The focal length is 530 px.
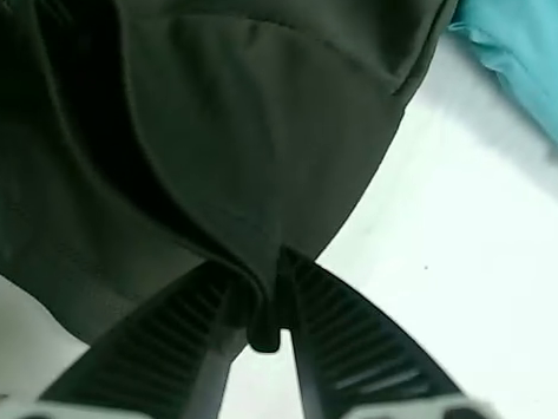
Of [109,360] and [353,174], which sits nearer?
[109,360]

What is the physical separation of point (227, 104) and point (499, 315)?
0.148 m

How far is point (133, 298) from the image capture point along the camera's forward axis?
19.1 cm

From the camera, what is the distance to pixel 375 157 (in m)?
0.204

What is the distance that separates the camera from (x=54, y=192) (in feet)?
0.589

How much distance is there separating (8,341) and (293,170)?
11.5 cm

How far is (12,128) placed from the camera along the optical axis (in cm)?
17.5

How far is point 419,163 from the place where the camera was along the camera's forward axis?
0.214m

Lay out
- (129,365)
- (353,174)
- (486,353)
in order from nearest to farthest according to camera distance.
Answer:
(129,365), (353,174), (486,353)

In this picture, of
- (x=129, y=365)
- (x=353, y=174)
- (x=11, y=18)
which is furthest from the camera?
(x=353, y=174)

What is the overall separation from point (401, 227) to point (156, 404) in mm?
150

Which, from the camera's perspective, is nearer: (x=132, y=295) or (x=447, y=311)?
(x=132, y=295)

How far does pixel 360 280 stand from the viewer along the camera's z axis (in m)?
0.215

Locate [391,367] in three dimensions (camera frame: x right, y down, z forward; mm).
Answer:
(19, 27, 91)

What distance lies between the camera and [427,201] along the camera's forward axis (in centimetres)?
21.7

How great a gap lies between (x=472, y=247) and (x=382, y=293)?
44 mm

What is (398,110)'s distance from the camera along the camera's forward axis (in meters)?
0.202

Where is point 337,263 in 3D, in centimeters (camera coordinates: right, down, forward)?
(2.4, 2.2, 21.2)

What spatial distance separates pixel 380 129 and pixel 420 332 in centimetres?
8.8

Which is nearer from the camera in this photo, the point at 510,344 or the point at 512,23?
the point at 512,23

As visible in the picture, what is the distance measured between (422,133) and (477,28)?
0.046m

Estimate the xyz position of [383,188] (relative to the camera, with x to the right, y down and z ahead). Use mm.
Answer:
(42, -9, 212)

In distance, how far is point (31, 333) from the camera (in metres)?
0.192
